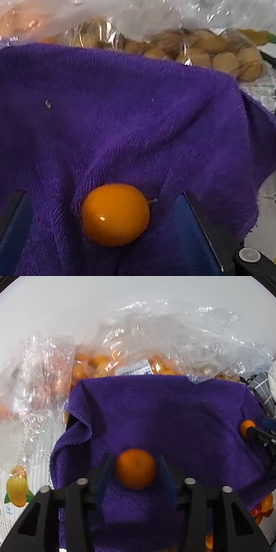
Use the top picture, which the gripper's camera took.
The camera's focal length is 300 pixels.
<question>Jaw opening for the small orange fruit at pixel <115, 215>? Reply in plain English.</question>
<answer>Roughly 1.3 inches.</answer>
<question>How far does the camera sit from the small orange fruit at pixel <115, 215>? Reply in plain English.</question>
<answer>Depth: 5.1 inches.</answer>
